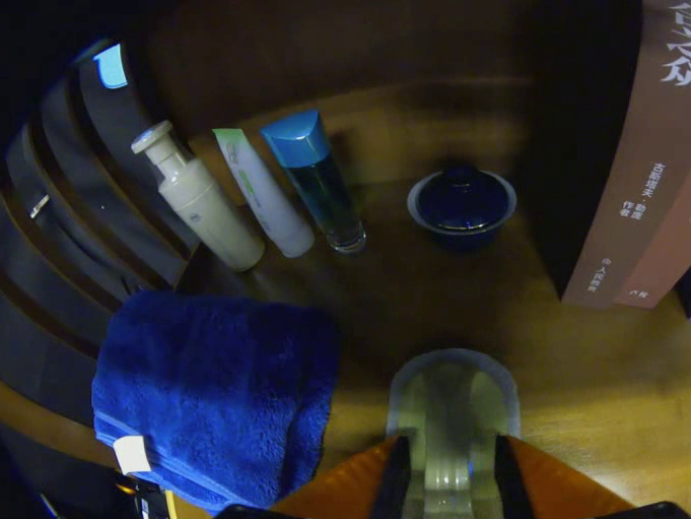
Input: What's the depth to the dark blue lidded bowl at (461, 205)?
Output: I'd estimate 0.212 m.
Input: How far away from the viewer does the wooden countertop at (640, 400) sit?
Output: Roughly 0.123 m.
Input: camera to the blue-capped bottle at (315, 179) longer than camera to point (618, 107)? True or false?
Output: True.
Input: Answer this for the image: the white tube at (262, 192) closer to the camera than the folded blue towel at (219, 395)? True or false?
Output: False.
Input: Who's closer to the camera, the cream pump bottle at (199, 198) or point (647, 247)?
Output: It looks like point (647, 247) is nearer.
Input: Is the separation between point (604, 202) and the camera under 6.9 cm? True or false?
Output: False.
